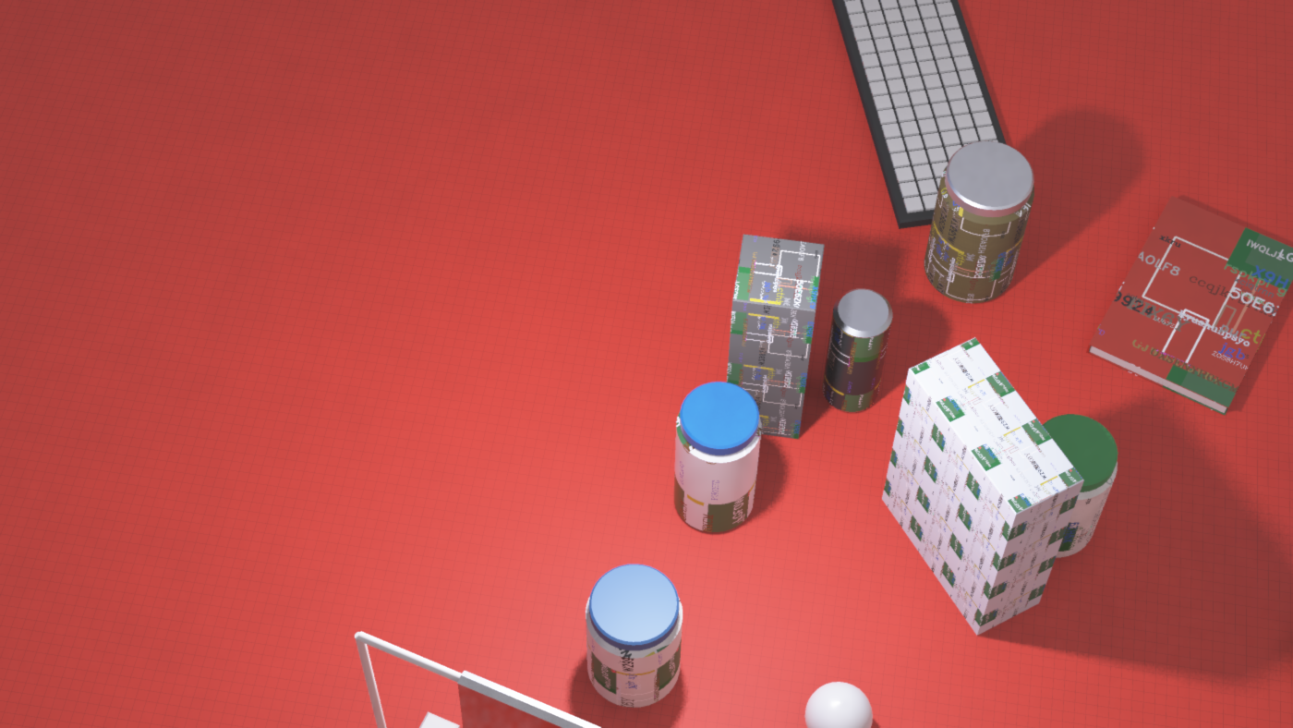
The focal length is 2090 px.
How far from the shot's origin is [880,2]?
222.5cm

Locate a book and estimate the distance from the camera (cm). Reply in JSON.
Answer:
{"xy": [1195, 305], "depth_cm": 201.4}

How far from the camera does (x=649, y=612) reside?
1.710 metres

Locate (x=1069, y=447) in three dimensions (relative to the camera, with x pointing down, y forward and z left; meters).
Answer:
(0.071, 1.791, -0.361)

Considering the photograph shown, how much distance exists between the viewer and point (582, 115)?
7.073 feet

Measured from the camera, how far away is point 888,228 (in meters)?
2.080

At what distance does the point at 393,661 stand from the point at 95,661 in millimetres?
259

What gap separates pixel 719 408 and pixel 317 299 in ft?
1.515

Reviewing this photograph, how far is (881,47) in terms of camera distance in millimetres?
2187

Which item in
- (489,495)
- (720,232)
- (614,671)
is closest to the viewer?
(614,671)

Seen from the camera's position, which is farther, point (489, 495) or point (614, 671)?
point (489, 495)

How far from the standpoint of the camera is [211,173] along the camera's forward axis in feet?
6.925

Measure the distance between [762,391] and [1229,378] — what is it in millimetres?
452

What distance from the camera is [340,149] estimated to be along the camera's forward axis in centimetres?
212.9

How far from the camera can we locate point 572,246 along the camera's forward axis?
81.29 inches

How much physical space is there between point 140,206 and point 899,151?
761 mm

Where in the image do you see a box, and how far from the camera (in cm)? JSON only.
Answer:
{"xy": [774, 327], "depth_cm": 179.9}

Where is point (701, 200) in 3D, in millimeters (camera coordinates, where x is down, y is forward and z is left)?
(-164, 2097, -55)

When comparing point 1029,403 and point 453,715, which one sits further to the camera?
point 1029,403
